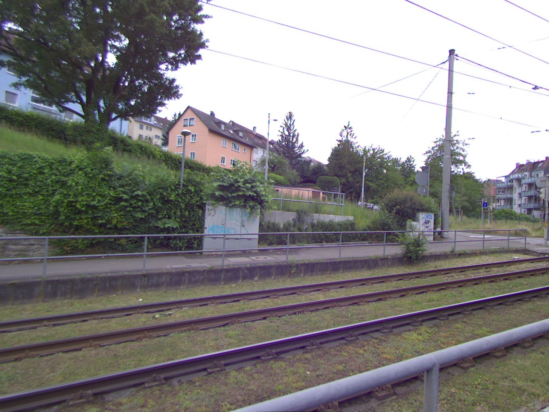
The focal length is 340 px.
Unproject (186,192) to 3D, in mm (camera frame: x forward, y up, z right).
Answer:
(11545, 421, -2911)

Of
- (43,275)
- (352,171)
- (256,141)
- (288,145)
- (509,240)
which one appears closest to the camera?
(43,275)

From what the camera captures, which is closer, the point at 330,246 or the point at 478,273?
the point at 478,273

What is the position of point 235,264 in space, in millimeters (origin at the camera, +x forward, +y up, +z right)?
(9601, -1594, -1074)

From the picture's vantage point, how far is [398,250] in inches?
490

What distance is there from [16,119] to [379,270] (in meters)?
26.5

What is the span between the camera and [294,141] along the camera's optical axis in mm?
62783

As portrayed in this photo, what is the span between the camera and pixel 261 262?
32.8ft

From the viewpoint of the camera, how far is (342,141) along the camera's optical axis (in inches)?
2335

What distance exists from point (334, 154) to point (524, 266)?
5505cm

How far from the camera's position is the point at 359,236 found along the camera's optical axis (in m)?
15.6

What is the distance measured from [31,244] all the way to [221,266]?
5.47m

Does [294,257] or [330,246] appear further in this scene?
[330,246]

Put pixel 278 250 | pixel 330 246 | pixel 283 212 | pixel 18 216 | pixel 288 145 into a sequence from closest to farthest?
pixel 18 216, pixel 278 250, pixel 330 246, pixel 283 212, pixel 288 145

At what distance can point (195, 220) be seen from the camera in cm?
1181

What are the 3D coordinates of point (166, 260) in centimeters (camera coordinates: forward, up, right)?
(1020, -154, -315)

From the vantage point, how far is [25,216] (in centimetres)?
996

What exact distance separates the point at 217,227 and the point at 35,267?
510 cm

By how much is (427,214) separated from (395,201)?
75.4 inches

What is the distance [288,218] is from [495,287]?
7657 mm

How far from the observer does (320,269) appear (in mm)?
10661

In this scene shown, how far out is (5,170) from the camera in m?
9.83

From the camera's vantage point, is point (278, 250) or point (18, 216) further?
point (278, 250)
